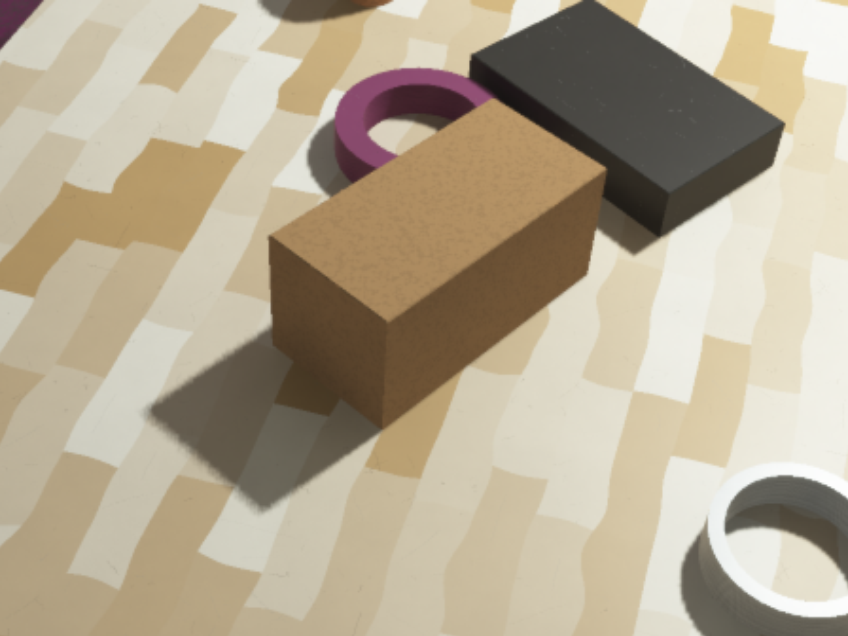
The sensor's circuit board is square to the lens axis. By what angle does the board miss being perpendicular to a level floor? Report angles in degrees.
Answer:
Approximately 46°.
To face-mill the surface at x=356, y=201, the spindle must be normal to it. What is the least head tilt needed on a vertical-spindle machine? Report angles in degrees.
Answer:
Approximately 0°.
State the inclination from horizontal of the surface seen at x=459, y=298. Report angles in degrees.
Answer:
Approximately 90°.
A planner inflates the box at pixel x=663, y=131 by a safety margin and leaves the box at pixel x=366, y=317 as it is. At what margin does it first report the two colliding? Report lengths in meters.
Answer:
Approximately 0.058 meters.
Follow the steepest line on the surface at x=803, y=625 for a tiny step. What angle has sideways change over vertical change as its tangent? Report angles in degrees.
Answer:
Approximately 1°.
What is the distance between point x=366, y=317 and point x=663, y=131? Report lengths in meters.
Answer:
Approximately 0.279 meters.
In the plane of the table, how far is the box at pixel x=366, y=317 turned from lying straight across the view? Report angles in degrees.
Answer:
Approximately 46°.
